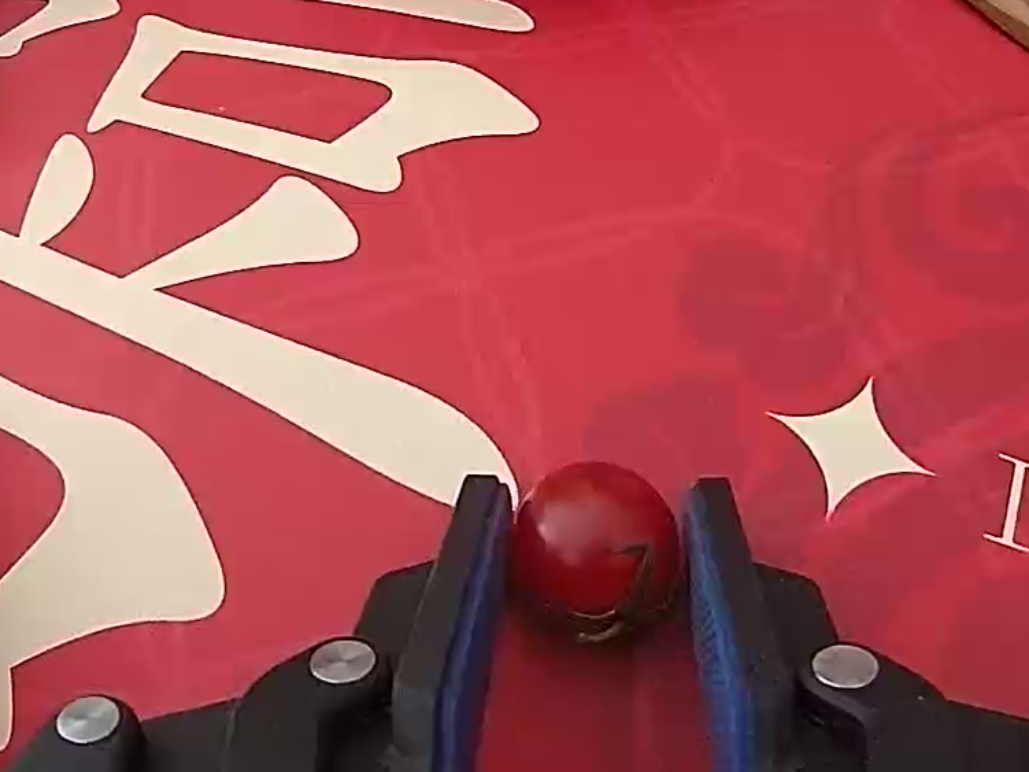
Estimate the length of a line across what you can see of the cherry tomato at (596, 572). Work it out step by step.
Physical span ≈ 2.6 cm
Edge pixels: (596, 461), (596, 641)
Apparent span = 641 − 461 = 180 px
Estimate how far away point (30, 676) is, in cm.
10.6
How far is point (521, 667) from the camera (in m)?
0.116
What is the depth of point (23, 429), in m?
0.135
